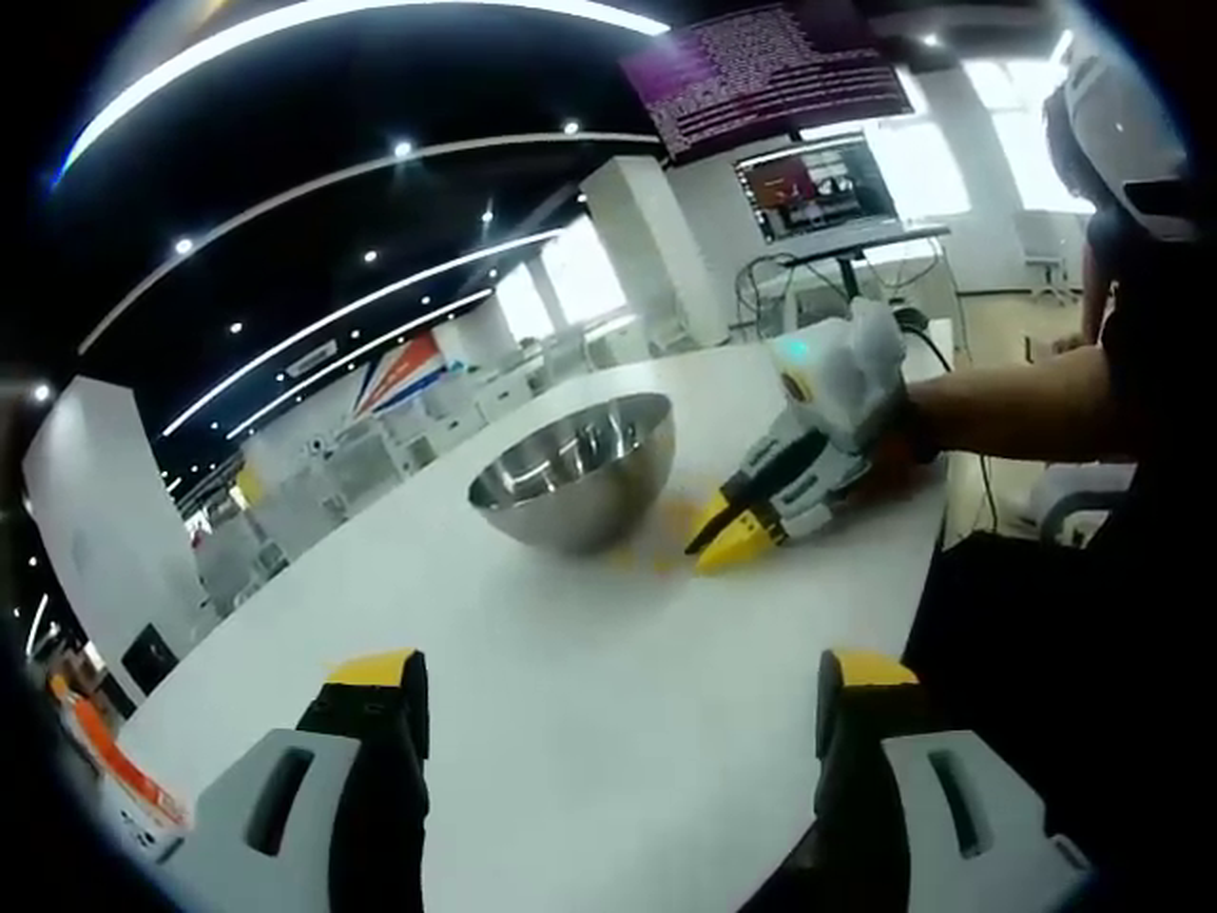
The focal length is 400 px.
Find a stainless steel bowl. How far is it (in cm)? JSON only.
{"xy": [573, 457], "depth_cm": 39.5}
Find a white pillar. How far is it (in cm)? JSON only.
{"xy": [639, 219], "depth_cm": 353.1}
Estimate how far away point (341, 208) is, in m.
2.309
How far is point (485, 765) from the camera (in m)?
0.172
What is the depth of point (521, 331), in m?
5.495
